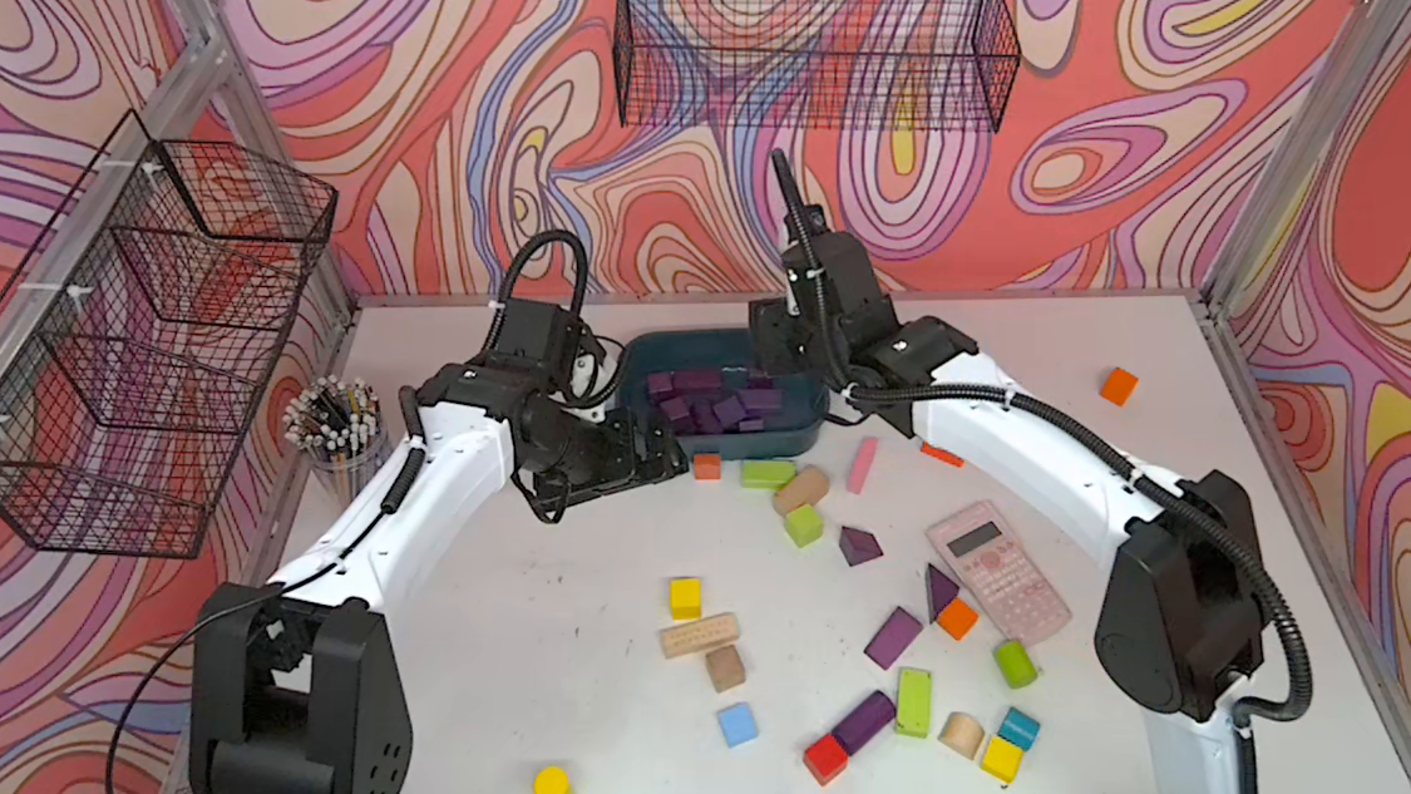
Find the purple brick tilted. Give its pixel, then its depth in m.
(709, 418), 1.073 m
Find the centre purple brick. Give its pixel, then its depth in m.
(899, 631), 0.926 m
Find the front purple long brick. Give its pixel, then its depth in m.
(876, 710), 0.861 m
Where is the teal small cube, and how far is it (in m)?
(1022, 730), 0.844 m
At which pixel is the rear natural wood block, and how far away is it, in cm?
(809, 486), 102.4 cm
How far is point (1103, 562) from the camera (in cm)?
56.0
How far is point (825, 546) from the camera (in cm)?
99.7
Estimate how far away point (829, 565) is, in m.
0.984
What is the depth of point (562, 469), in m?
0.745
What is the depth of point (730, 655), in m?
0.893
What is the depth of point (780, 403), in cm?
109.5
